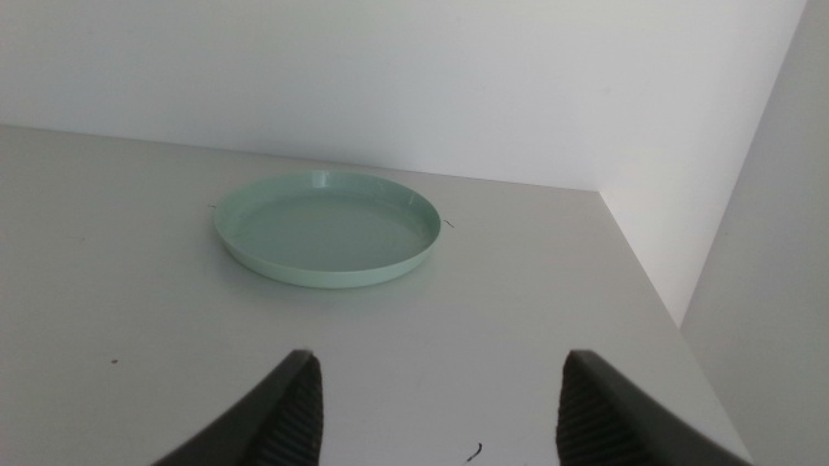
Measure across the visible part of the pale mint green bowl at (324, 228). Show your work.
Physical size: about 17.9 cm
Opposite edges: (216, 229), (439, 229)
Apparent size = 439 - 216 = 223 px
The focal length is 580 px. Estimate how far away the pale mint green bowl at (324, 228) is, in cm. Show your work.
Distance = focal length * physical size / apparent size = 580 * 17.9 / 223 = 46.6 cm
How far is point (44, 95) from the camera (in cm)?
62.8
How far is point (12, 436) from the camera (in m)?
0.283
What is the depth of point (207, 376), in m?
0.334
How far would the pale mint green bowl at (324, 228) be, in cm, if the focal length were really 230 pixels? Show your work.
Distance = focal length * physical size / apparent size = 230 * 17.9 / 223 = 18.5 cm
